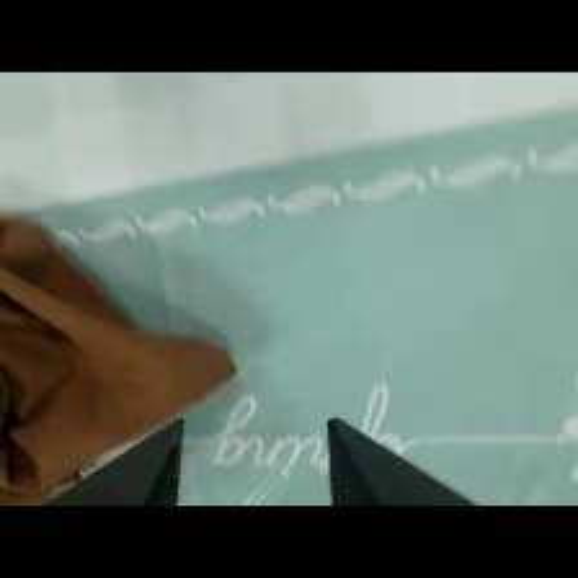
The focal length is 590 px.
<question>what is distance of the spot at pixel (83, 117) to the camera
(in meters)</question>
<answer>It's 0.301 meters away.</answer>
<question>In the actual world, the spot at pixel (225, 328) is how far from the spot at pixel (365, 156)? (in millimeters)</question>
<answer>Around 106 millimeters.</answer>
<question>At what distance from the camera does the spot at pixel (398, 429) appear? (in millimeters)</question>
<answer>Somewhere near 272 millimeters.</answer>
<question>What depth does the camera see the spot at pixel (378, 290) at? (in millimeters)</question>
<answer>About 259 millimeters from the camera.</answer>
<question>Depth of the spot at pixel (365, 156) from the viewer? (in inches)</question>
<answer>Looks like 9.8 inches.</answer>
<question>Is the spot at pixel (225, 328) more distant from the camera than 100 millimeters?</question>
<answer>Yes</answer>
